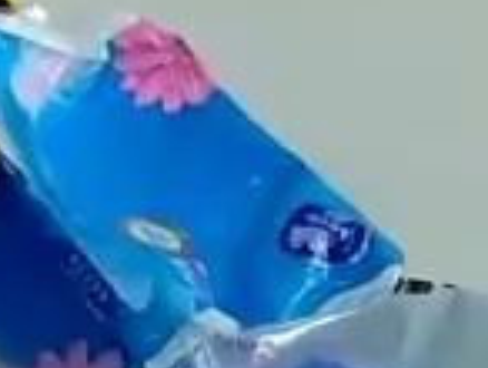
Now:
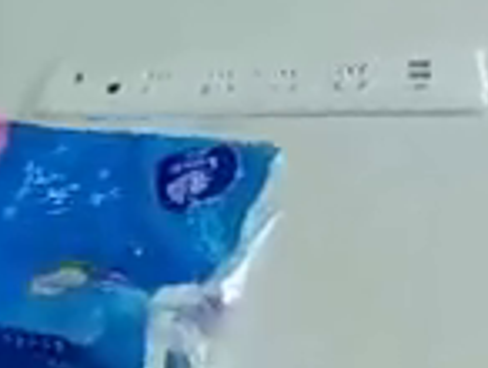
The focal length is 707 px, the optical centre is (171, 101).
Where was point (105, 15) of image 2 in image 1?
out of view
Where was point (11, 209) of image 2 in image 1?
moved
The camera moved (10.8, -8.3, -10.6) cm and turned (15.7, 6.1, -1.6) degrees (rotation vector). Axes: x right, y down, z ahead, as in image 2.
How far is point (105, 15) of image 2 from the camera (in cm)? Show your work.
In image 1: out of view, so can't triangulate
Depth ≈ 54.5 cm
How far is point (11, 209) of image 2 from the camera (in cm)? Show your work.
In image 1: it moved, so can't triangulate
Depth ≈ 17.0 cm
